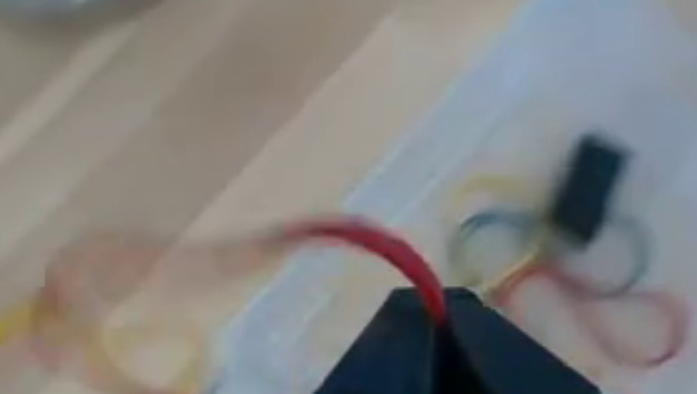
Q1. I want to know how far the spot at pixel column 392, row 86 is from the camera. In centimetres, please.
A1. 35.6 centimetres

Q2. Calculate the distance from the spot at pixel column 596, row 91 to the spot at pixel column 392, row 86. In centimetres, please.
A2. 8.9 centimetres

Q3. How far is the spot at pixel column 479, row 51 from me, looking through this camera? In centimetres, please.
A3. 35.9 centimetres

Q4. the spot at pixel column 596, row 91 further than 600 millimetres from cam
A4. nope

